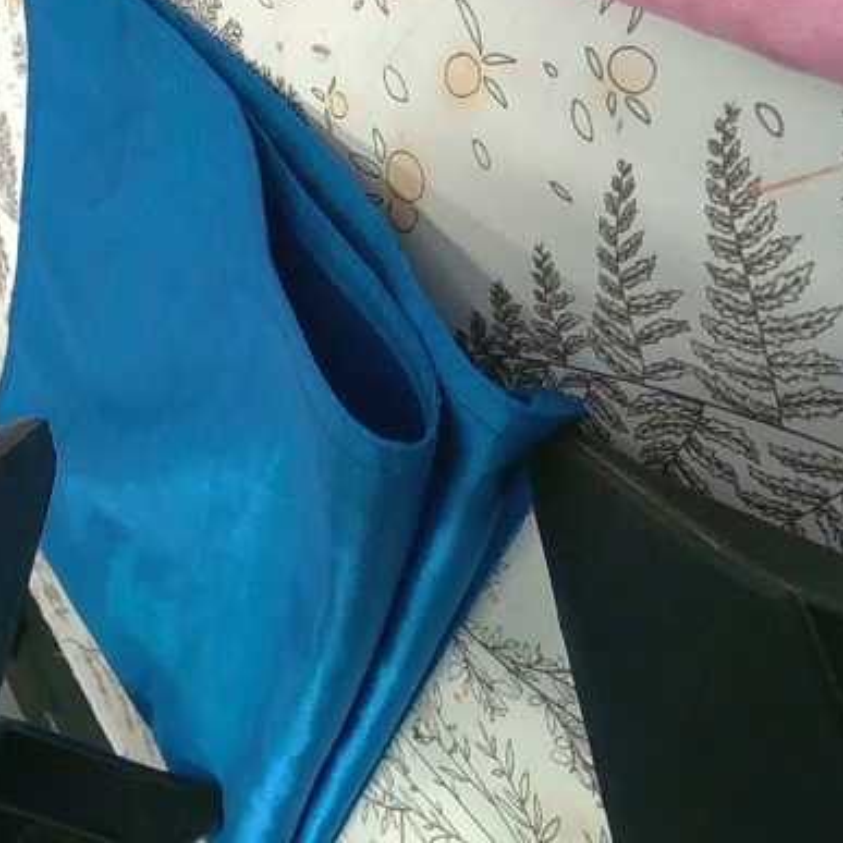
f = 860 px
end effector tip to the blue cloth @ column 292, row 489 distance:
0.071 m
